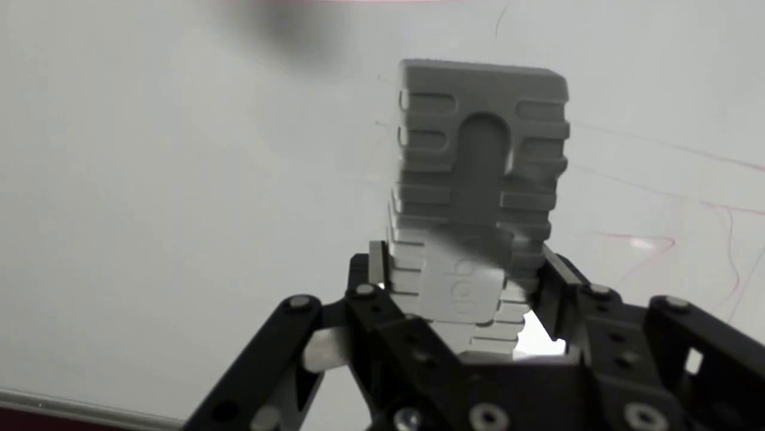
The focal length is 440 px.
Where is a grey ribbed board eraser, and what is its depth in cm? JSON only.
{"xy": [482, 121], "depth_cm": 13.6}
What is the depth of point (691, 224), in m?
0.45
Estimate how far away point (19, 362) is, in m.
0.50
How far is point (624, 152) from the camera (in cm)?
41.9
